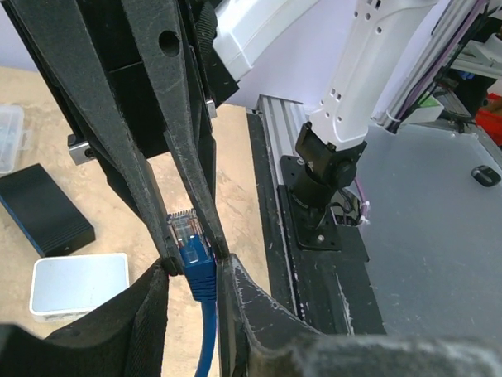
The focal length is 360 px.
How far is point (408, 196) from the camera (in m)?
0.66
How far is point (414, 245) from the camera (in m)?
0.57
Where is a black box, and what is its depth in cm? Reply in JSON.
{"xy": [43, 209], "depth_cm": 44.7}
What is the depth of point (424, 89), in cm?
72.8
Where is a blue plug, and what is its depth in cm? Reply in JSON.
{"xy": [198, 263], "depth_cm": 13.1}
